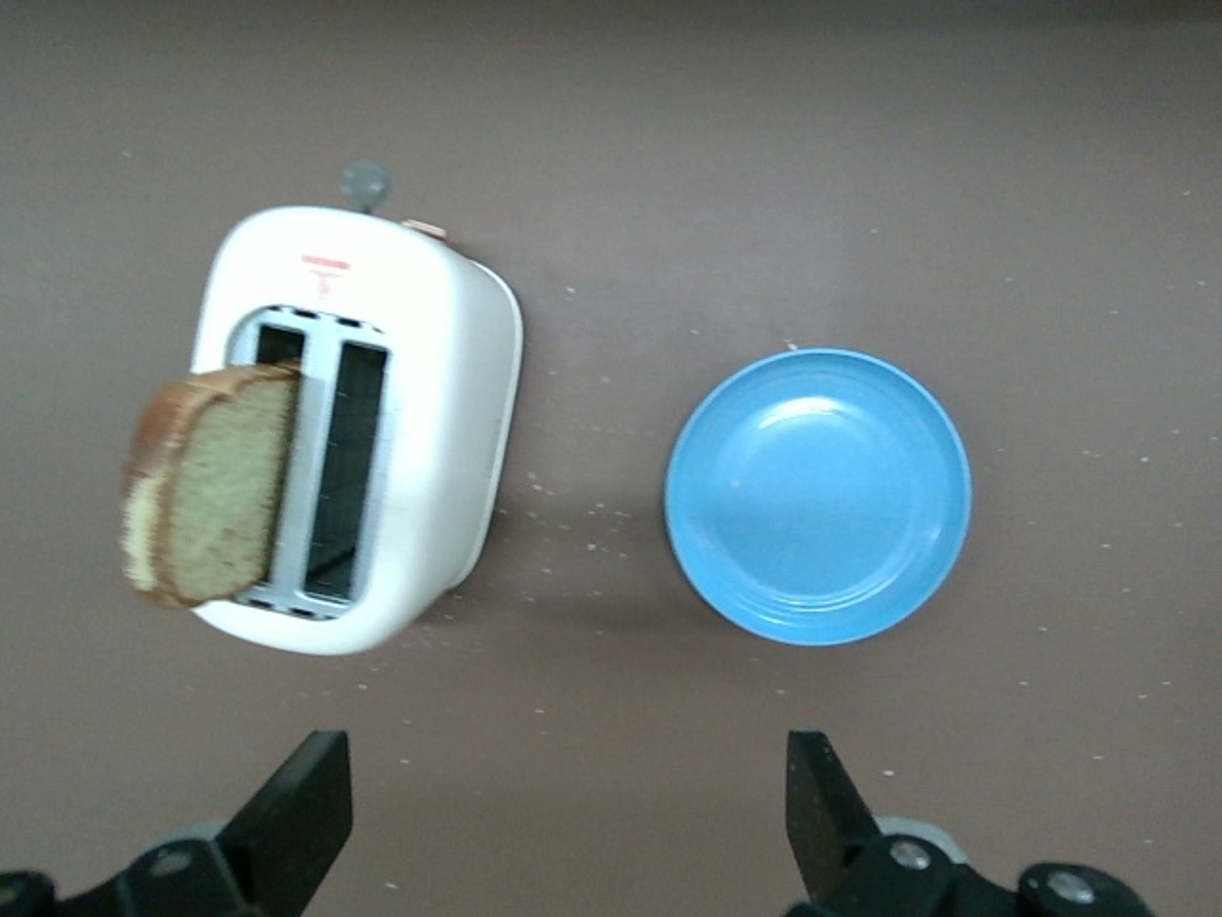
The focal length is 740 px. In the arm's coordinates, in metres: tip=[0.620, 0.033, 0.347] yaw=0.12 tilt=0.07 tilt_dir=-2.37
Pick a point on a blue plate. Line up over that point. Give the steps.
Blue plate: pixel (821, 476)
Spot straight below the gripper: (632, 489)
Gap right in the image ≈ 0.128 m
Gap up in the image ≈ 0.009 m
Image right, in the arm's axes = (cos(yaw), sin(yaw)) = (cos(0.12), sin(0.12)) = (0.993, 0.120)
Image up, in the arm's axes = (-sin(yaw), cos(yaw)) = (-0.120, 0.993)
Move = gap right · image right + gap up · image up = 0.128 · (0.993, 0.120) + 0.009 · (-0.120, 0.993) = (0.126, 0.024) m
Target = tip + move = (0.620, 0.033) + (0.126, 0.024) = (0.746, 0.057) m
Length of the move = √(0.126² + 0.024²) = 0.128 m
Lined up to begin with (within 0.02 m)? 0.128 ≥ 0.02, so no
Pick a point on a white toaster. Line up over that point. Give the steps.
White toaster: pixel (401, 329)
Spot straight below the gripper: (632, 489)
Gap right in the image ≈ -0.101 m
Gap up in the image ≈ 0.104 m
Image right, in the arm's axes = (cos(yaw), sin(yaw)) = (cos(0.12), sin(0.12)) = (0.993, 0.120)
Image up, in the arm's axes = (-sin(yaw), cos(yaw)) = (-0.120, 0.993)
Move = gap right · image right + gap up · image up = -0.101 · (0.993, 0.120) + 0.104 · (-0.120, 0.993) = (-0.113, 0.091) m
Target = tip + move = (0.620, 0.033) + (-0.113, 0.091) = (0.507, 0.124) m
Length of the move = √((-0.113)² + 0.091²) = 0.145 m
Lined up to begin with (within 0.02 m)? 0.145 ≥ 0.02, so no
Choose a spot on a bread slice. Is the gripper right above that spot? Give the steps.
Bread slice: pixel (210, 449)
Spot straight below the gripper: (632, 489)
Gap right in the image ≈ -0.166 m
Gap up in the image ≈ 0.054 m
Image right, in the arm's axes = (cos(yaw), sin(yaw)) = (cos(0.12), sin(0.12)) = (0.993, 0.120)
Image up, in the arm's axes = (-sin(yaw), cos(yaw)) = (-0.120, 0.993)
Move = gap right · image right + gap up · image up = -0.166 · (0.993, 0.120) + 0.054 · (-0.120, 0.993) = (-0.171, 0.034) m
Target = tip + move = (0.620, 0.033) + (-0.171, 0.034) = (0.449, 0.067) m
Length of the move = √((-0.171)² + 0.034²) = 0.174 m
Lined up (within 0.02 m)? 0.174 ≥ 0.02, so no
